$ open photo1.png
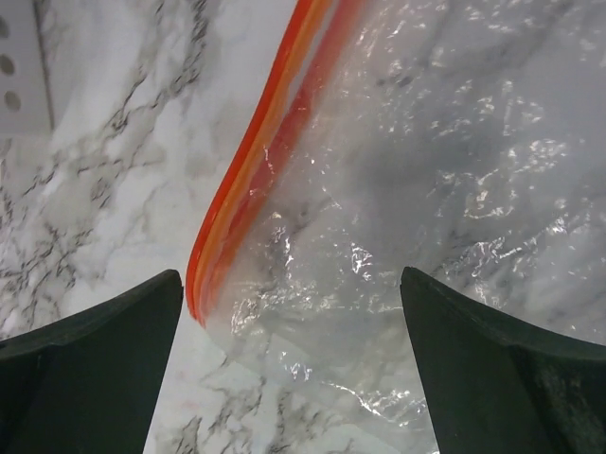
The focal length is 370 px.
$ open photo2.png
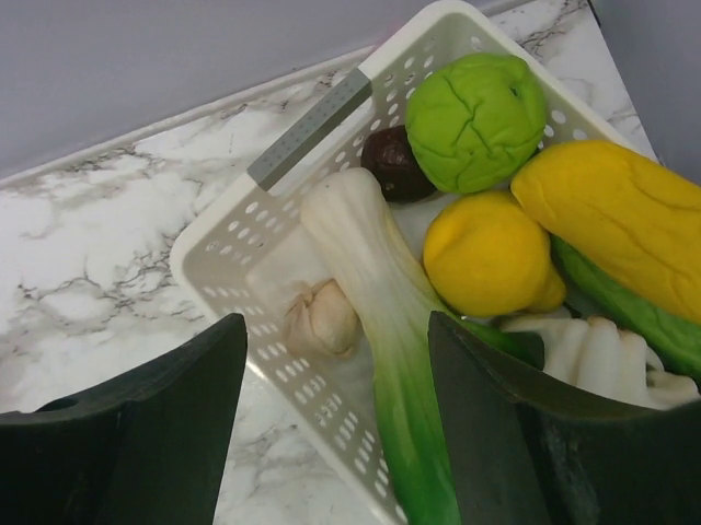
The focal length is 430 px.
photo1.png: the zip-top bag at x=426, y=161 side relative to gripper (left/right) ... right
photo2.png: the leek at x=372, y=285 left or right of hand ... right
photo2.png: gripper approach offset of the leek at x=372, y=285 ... 2.5in
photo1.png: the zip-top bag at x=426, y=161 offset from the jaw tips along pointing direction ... 1.8in
